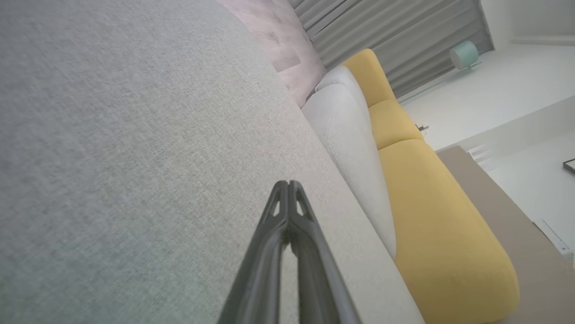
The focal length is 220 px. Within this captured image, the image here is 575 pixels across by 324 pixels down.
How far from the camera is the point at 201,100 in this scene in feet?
0.644

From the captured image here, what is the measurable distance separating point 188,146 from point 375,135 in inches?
74.41

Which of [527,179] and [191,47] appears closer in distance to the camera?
[191,47]

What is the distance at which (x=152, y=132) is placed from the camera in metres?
0.147

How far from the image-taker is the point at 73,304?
0.090 m

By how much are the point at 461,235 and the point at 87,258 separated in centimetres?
100.9

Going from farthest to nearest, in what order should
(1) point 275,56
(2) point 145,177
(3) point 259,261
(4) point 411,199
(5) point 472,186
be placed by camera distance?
(1) point 275,56
(5) point 472,186
(4) point 411,199
(2) point 145,177
(3) point 259,261

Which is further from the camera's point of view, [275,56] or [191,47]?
[275,56]

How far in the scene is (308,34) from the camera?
10.569ft

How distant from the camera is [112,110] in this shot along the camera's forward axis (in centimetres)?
13.2

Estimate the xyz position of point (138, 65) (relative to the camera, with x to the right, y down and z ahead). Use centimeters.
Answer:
(-11.1, -8.0, 15.9)

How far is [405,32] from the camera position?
2.926 m

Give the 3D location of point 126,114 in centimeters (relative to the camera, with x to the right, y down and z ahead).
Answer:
(-10.3, -3.7, 13.8)

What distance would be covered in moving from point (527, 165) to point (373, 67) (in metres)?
1.687

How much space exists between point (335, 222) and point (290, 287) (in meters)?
0.136

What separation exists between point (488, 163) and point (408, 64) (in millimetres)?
2113

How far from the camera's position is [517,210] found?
3.363 feet

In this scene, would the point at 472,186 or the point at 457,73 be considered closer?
the point at 472,186

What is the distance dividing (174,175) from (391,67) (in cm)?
376.1

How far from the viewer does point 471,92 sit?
86.56 inches

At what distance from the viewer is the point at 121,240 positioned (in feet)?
0.368

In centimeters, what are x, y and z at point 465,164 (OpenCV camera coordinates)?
(123.0, -4.7, 147.3)

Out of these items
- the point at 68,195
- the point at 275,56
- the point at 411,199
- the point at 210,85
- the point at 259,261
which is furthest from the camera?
the point at 275,56
